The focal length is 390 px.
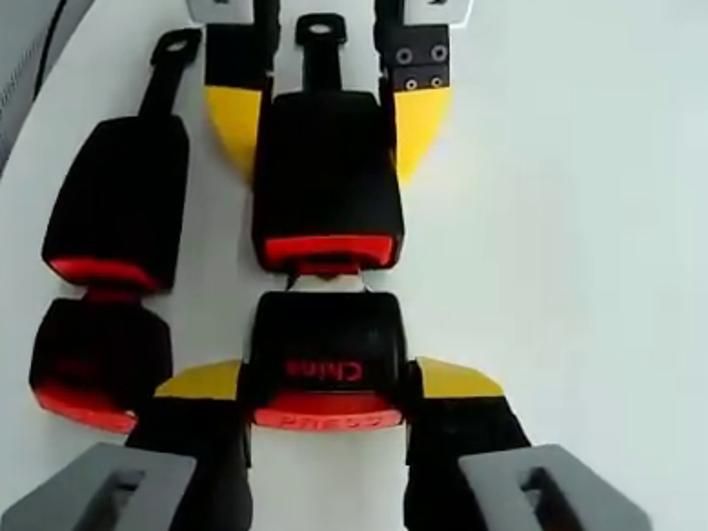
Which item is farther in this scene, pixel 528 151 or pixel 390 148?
pixel 528 151

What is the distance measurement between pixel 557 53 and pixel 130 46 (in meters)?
0.282

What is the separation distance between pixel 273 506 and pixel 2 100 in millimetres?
273

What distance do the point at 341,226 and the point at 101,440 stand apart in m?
0.123

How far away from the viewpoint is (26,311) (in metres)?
0.124

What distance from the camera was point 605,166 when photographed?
0.180 metres

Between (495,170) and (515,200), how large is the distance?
0.018 m

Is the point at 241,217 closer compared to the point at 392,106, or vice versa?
the point at 392,106

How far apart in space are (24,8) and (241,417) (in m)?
0.296

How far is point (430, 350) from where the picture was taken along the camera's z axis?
140mm

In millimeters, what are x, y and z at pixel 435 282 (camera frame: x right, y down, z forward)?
(32, 7, 149)

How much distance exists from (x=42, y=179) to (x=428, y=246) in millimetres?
189

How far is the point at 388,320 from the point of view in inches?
4.70

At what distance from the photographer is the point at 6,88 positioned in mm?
153

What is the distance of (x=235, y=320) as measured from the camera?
13.6 centimetres

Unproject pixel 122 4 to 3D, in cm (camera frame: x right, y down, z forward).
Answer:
(-16.4, -18.3, 19.2)

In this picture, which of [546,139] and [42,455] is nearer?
[42,455]

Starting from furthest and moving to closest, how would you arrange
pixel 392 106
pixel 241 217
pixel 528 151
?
pixel 528 151, pixel 241 217, pixel 392 106

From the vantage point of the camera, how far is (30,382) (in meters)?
0.095

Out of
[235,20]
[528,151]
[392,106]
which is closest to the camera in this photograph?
[235,20]

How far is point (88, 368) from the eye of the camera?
9.7cm

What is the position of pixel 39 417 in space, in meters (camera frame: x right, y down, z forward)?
(-0.126, 0.071, 0.112)

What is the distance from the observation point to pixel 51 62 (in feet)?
0.582
